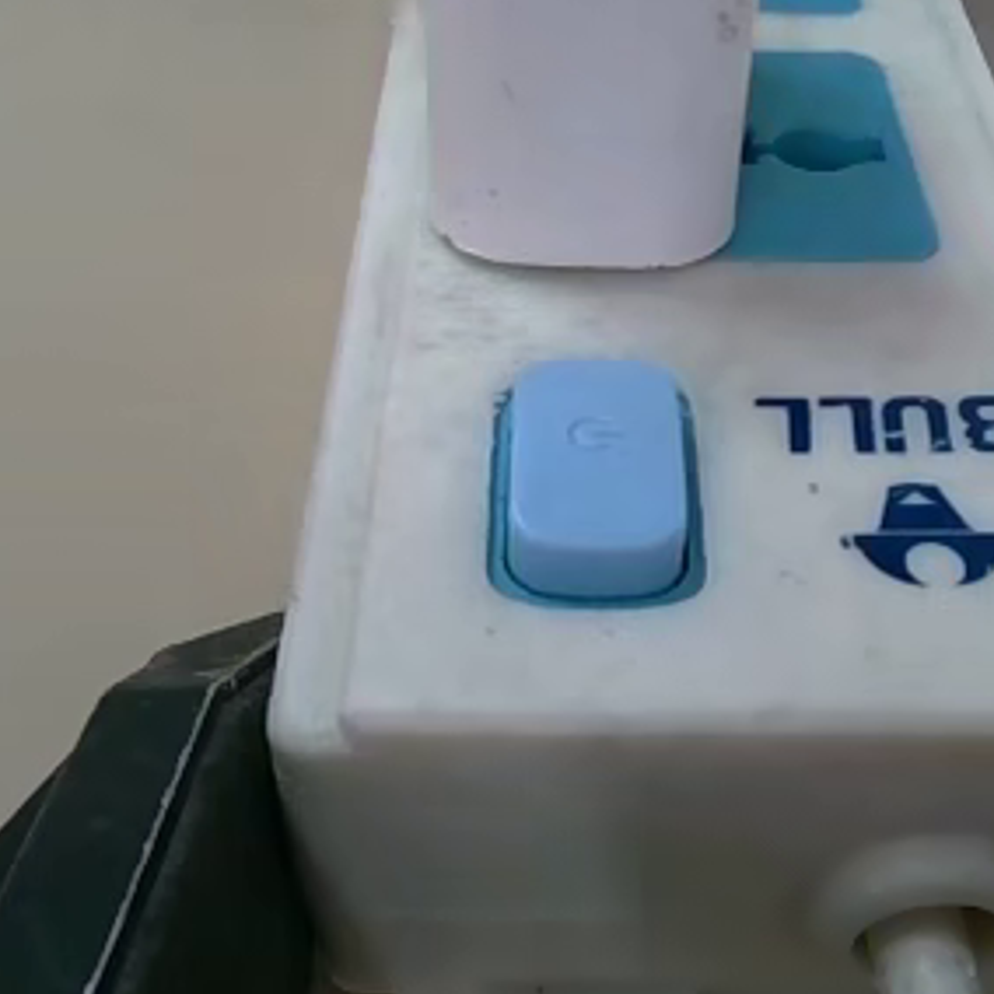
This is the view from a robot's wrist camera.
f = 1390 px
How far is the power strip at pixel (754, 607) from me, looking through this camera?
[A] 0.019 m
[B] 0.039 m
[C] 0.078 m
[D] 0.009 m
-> [C] 0.078 m
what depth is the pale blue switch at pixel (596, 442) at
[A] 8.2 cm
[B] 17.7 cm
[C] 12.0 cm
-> [A] 8.2 cm
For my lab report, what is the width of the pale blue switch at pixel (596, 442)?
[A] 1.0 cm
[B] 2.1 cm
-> [A] 1.0 cm
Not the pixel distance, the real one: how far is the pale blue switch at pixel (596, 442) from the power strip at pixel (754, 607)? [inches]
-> 0.5 in
